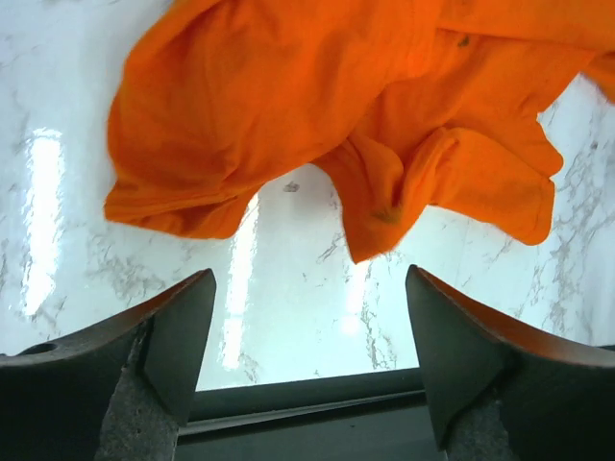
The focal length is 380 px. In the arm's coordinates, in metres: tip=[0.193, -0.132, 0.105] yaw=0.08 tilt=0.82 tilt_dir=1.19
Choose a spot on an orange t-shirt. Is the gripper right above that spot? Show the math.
Orange t-shirt: pixel (413, 98)
Spot straight below the gripper: (242, 239)
Offset right in the picture ~ 0.124 m
Offset up in the picture ~ 0.092 m
Picture right, in the arm's axes = (cos(yaw), sin(yaw)) = (cos(0.08), sin(0.08)) = (0.997, 0.080)
Picture up, in the arm's axes = (-sin(yaw), cos(yaw)) = (-0.080, 0.997)
Move = offset right * picture right + offset up * picture up = 0.124 * (0.997, 0.080) + 0.092 * (-0.080, 0.997) = (0.116, 0.102) m
Goal = tip + move = (0.193, -0.132) + (0.116, 0.102) = (0.309, -0.030) m
Length of the move = sqrt(0.116**2 + 0.102**2) = 0.154 m
Lined up (within 0.02 m)? 0.154 >= 0.02, so no
